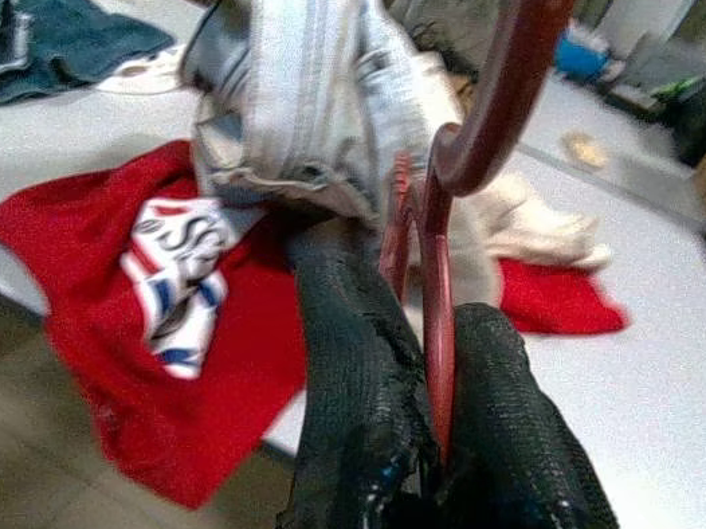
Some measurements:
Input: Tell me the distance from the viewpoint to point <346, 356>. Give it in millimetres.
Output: Approx. 67 millimetres.
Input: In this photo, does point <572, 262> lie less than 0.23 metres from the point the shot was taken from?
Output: Nope.
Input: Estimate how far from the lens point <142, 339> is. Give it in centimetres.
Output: Approx. 30.6 centimetres.
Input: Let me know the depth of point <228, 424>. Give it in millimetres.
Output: Approx. 308 millimetres.
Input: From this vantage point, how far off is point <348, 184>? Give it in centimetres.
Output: Approx. 32.4 centimetres.
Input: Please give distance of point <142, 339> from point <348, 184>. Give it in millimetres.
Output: Approx. 146 millimetres.
